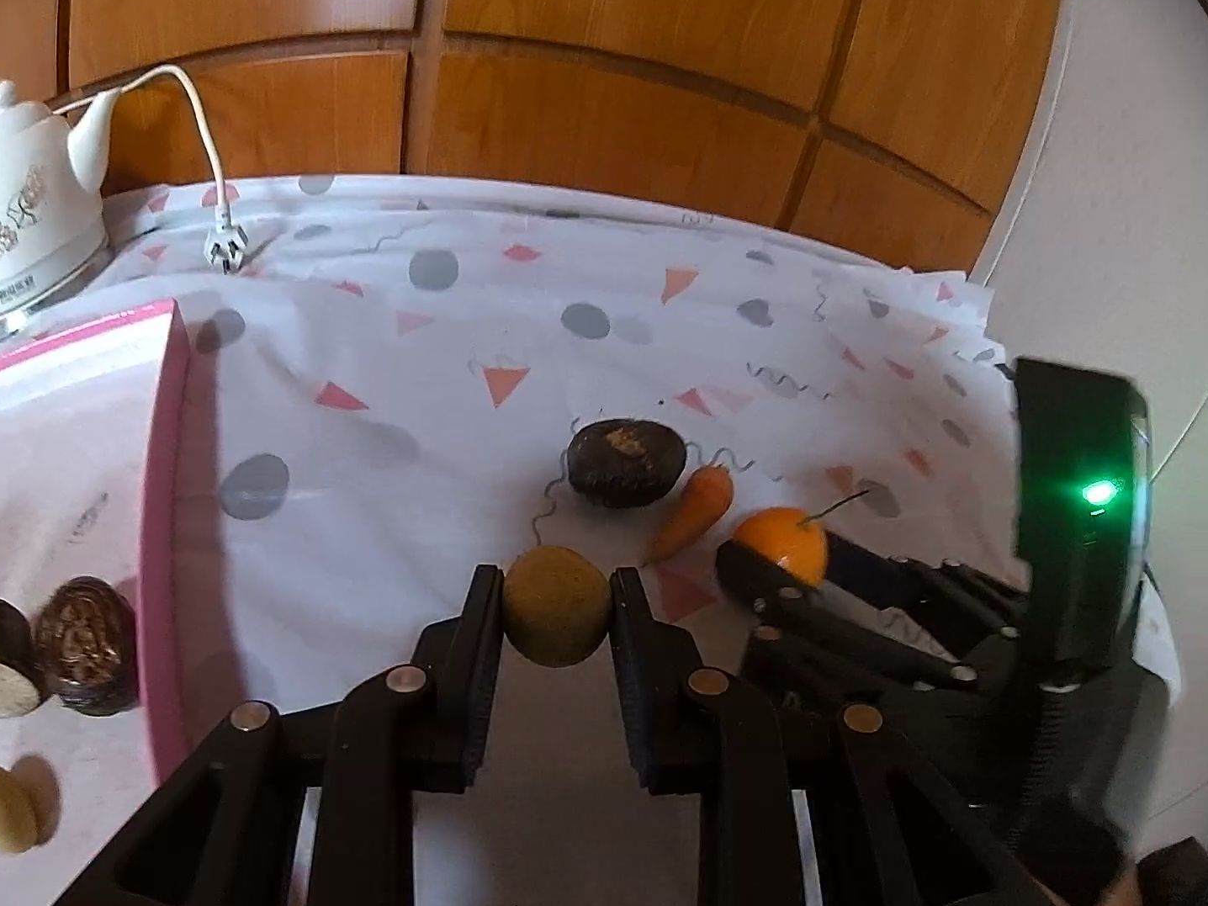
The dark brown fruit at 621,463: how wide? roughly 0.046 m
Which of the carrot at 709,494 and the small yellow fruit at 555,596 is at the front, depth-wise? the small yellow fruit
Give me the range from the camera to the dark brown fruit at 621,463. roughly 0.192 m
